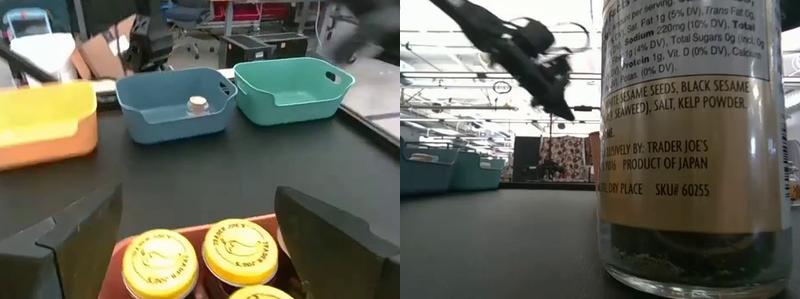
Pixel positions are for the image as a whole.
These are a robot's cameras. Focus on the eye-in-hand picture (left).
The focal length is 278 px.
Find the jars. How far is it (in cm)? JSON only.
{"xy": [240, 251], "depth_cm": 18.2}
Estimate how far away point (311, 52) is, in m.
3.510
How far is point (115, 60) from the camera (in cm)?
234.6
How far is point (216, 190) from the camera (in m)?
0.389
